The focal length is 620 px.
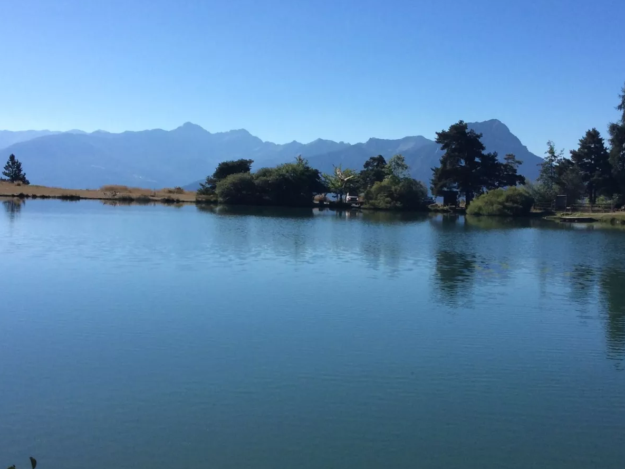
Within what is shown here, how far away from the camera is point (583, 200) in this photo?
76.1 m

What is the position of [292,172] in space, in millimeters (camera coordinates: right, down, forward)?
(-2424, -7596, 75838)

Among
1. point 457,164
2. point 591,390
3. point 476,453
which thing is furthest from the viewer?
point 457,164

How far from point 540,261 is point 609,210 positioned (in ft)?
152

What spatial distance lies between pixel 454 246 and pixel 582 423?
25208 millimetres

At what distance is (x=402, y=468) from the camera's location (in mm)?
7011

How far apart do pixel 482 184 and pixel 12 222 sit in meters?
50.4

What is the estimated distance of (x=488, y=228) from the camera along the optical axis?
4823cm

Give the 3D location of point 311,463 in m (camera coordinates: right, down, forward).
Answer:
(-0.01, 2.65, 7.10)

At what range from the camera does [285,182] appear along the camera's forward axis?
7458 centimetres

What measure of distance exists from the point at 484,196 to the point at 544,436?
203ft

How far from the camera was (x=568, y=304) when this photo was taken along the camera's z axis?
17.5 metres

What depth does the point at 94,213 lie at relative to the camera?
5255 cm

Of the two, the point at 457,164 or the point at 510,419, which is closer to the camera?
the point at 510,419

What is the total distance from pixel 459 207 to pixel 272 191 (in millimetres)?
22626

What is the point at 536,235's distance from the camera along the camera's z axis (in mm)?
43198

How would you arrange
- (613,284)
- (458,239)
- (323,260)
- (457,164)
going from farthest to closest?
(457,164) > (458,239) > (323,260) > (613,284)

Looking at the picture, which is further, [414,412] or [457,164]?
[457,164]

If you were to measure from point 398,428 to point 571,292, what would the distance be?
44.1 ft

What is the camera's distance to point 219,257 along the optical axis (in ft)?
82.5

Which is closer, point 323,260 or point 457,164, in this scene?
point 323,260

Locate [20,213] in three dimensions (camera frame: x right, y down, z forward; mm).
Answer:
(-22052, -1541, 47292)

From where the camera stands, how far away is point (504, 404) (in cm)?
918
